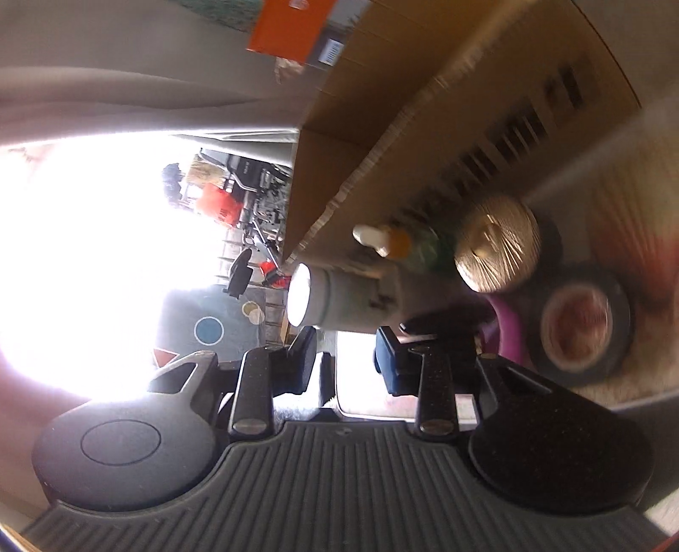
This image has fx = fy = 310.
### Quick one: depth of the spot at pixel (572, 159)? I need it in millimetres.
approx. 155 millimetres

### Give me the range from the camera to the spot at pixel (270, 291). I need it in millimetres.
approx. 2477 millimetres

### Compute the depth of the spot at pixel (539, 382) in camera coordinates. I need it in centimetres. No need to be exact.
approx. 7 centimetres

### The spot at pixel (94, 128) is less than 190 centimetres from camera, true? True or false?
true

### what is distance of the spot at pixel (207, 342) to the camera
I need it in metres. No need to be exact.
approx. 2.17 metres

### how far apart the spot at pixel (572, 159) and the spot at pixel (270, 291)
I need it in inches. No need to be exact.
approx. 97 inches

